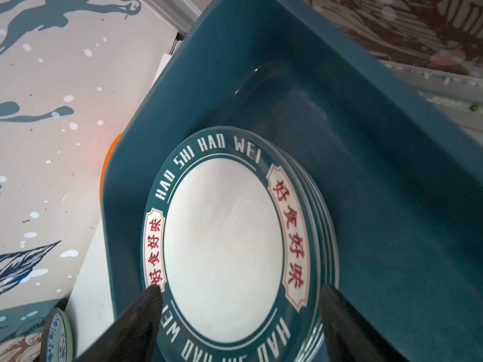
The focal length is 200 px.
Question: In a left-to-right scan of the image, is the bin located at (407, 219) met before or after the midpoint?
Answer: after

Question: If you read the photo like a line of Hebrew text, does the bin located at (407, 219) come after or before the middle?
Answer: before

